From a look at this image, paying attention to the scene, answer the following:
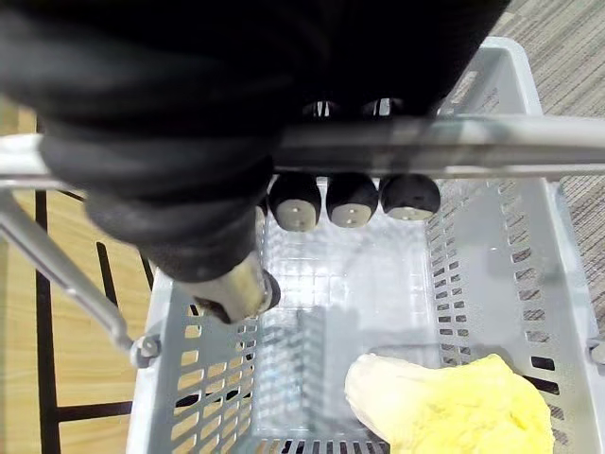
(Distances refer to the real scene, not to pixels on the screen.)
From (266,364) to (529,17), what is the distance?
982 mm

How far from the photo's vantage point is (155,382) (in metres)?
0.17

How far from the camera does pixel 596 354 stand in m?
0.16

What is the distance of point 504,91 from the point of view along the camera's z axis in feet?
0.72

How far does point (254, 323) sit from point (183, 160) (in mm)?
304

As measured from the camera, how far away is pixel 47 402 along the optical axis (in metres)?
0.30

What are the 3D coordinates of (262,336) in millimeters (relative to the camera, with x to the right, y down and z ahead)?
(-40, 118, 344)

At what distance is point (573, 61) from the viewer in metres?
0.60

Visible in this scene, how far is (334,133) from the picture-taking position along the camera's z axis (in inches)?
3.09

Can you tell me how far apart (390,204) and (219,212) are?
58 millimetres

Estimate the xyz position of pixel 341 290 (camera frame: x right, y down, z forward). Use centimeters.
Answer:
(6.0, 6.8, 36.6)

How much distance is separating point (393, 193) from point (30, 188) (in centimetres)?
11.7

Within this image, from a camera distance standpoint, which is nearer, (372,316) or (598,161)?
(598,161)

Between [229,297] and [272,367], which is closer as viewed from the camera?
[229,297]

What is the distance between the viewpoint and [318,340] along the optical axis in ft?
1.14

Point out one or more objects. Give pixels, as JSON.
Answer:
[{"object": "yellow cabbage", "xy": [454, 408]}]

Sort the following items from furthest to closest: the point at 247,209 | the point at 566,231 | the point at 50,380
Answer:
the point at 50,380 → the point at 566,231 → the point at 247,209

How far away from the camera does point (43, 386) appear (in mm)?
304
